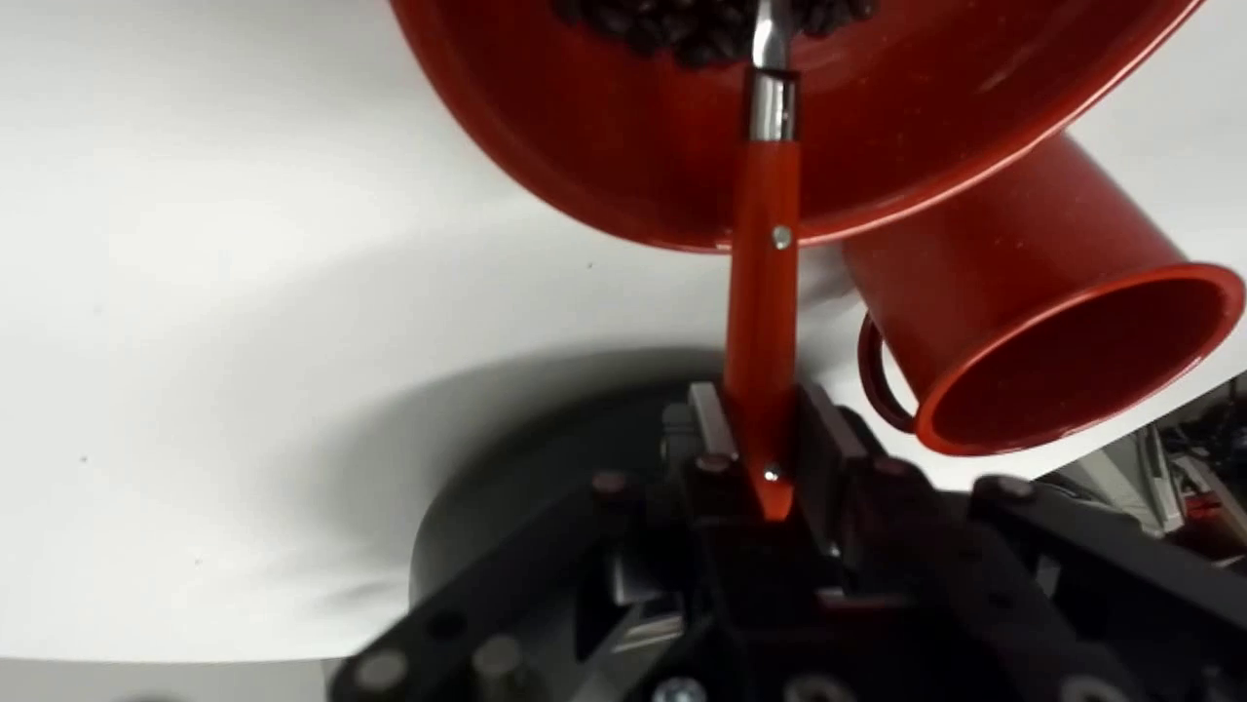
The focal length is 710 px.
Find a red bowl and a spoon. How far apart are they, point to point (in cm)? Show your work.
Red bowl: at (603, 175), depth ~ 16.3 cm
Spoon: at (766, 292), depth ~ 15.1 cm
Offset across the image ~ 4.4 cm
Depth offset = 16.3 - 15.1 = 1.2 cm
Total distance = sqrt(offset across the image**2 + depth offset**2) = sqrt(4.4**2 + 1.2**2) = 4.6 cm
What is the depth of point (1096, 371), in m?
0.23
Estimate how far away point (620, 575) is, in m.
0.11
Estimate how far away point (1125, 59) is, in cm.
15.3
